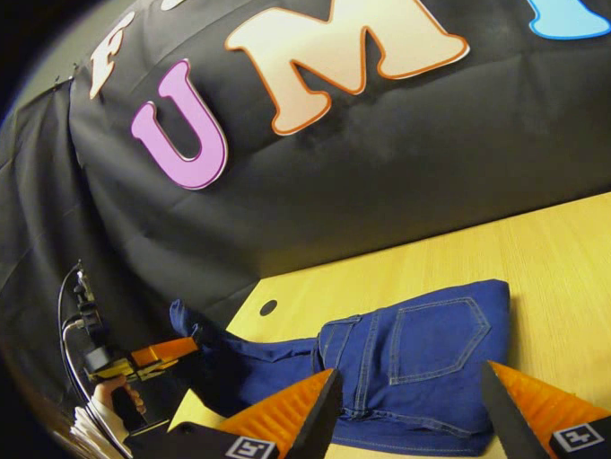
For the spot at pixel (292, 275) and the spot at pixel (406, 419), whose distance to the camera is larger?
The spot at pixel (292, 275).
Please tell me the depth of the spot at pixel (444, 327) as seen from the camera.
275mm.
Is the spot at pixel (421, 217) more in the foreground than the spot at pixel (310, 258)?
Yep.
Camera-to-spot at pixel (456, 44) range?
319mm.
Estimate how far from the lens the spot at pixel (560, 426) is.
46mm.
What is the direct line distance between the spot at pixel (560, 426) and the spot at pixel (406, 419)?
222mm.
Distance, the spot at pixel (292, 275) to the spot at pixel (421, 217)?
387mm.
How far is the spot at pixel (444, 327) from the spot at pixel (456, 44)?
469mm.
